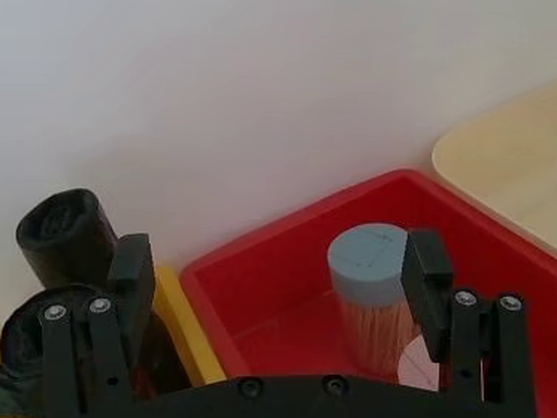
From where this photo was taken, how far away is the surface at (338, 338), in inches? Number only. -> 15.7
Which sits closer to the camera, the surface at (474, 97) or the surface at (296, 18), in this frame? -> surface at (296, 18)
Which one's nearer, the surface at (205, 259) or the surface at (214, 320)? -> surface at (214, 320)
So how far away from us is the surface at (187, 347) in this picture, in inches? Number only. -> 12.9
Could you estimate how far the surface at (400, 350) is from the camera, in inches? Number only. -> 13.9
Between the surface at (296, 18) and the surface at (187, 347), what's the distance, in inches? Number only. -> 8.2
